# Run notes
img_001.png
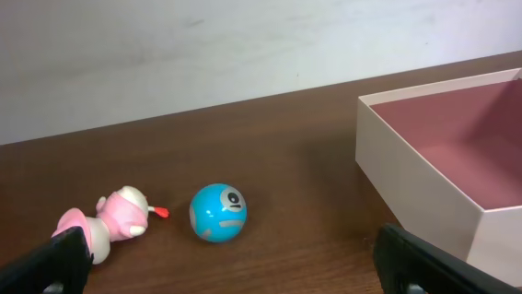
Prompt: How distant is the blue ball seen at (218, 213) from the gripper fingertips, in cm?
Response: 19.6 cm.

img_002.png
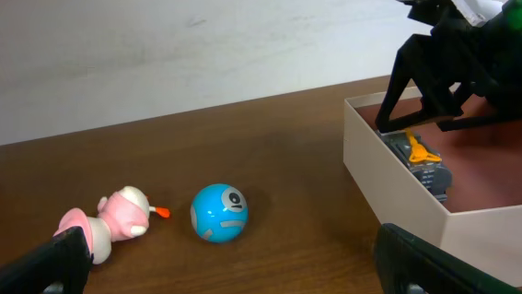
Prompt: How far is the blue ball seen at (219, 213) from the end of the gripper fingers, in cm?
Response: 19.6 cm.

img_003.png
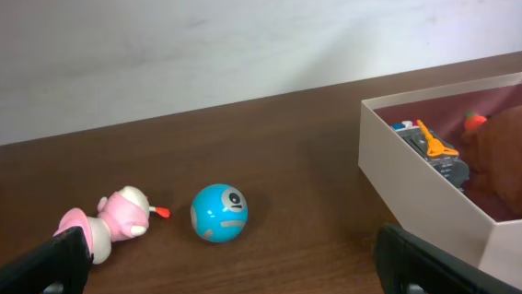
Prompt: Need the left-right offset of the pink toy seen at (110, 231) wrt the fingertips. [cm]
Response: Left 13.2 cm.

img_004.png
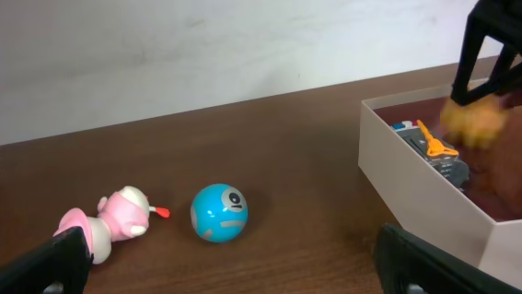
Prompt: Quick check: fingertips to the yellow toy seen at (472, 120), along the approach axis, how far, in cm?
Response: 20.7 cm.

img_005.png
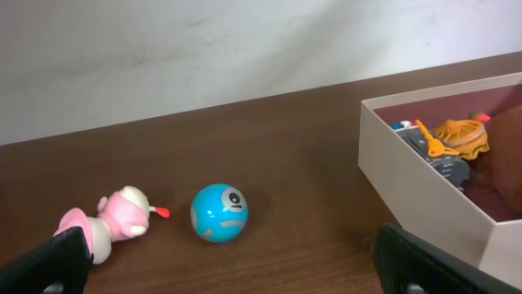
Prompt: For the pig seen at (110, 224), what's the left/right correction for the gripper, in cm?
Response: Left 13.4 cm.

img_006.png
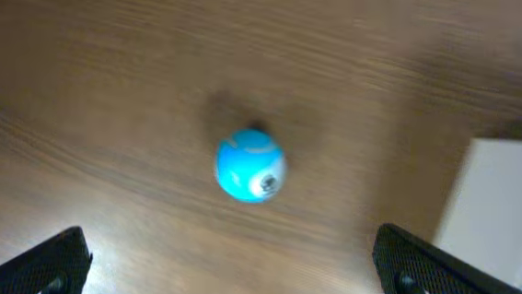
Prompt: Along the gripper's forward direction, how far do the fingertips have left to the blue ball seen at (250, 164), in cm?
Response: 13.0 cm.

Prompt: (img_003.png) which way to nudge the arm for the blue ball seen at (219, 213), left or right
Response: Left.

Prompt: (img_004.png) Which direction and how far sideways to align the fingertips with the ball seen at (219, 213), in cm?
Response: Left 1.4 cm.

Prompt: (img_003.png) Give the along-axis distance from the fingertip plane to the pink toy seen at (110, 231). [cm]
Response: 16.8 cm.

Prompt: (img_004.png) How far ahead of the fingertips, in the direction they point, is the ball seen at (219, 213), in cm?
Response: 15.4 cm.

